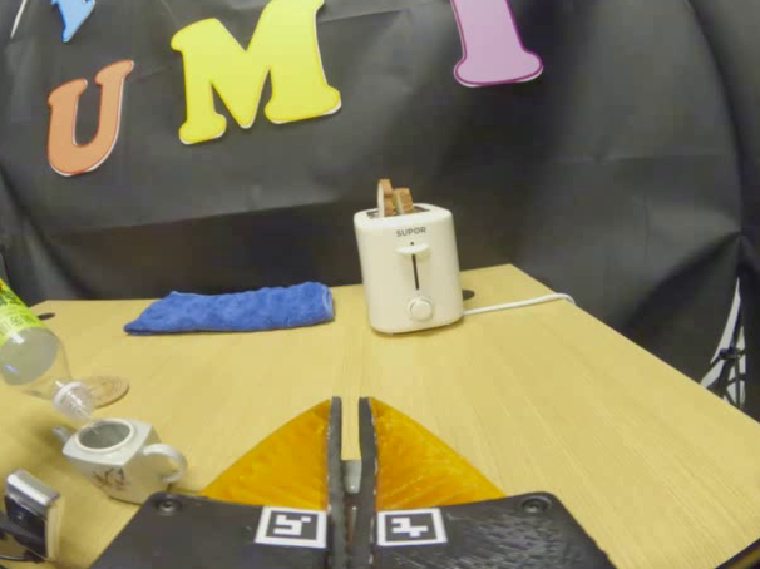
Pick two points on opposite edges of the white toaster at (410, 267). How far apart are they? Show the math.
Physical size ≈ 11.8 cm
Endpoints: (362, 274), (456, 262)
Size in the image = √((456 - 362)² + (274 - 262)²) = 95 px
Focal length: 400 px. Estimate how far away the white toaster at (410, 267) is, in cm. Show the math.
Depth = focal length · physical size / size in the image = 400 · 11.8 / 95 = 49.7 cm
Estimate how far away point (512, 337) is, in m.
0.417
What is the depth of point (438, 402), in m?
0.308
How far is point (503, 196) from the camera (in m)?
0.672
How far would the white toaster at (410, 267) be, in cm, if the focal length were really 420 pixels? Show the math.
Depth = focal length · physical size / size in the image = 420 · 11.8 / 95 = 52.2 cm
